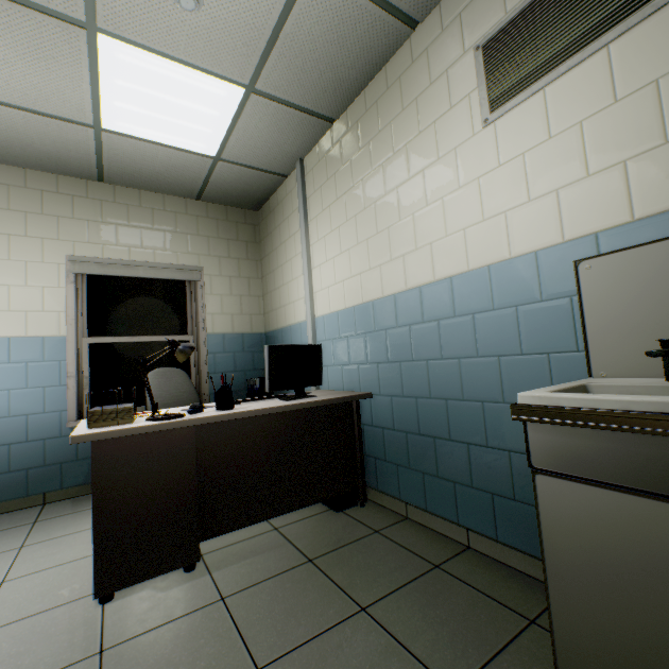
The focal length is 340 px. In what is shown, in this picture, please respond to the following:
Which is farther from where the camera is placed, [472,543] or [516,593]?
[472,543]

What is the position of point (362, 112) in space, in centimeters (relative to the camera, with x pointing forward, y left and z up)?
(276, -23, 180)

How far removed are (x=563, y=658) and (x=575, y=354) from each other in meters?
1.10

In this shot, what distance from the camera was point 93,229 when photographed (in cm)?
369

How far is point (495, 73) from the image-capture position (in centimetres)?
180

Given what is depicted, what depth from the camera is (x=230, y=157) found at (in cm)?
348

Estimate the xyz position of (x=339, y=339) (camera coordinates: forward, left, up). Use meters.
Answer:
(3.11, -0.04, -0.05)

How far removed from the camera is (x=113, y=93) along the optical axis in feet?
8.51

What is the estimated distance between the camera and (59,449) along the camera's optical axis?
3.33 m

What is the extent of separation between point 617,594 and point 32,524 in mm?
3839

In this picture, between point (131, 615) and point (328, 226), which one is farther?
point (328, 226)

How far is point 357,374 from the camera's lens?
2885 millimetres

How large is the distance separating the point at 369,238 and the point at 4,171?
366 centimetres

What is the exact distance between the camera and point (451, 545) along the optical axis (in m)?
2.01

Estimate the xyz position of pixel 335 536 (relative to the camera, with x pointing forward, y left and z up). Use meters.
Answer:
(2.21, 0.00, -1.32)

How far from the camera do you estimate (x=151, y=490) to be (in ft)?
6.12

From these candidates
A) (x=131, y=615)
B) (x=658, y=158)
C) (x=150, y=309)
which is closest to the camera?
(x=658, y=158)

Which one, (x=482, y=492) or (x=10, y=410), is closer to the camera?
(x=482, y=492)

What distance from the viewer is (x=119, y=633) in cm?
152

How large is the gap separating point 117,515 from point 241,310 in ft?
9.80

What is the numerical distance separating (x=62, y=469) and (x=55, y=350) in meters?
1.17

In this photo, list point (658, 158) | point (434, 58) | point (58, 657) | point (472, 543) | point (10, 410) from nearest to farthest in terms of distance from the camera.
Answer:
point (658, 158), point (58, 657), point (472, 543), point (434, 58), point (10, 410)

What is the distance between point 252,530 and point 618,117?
3018 millimetres
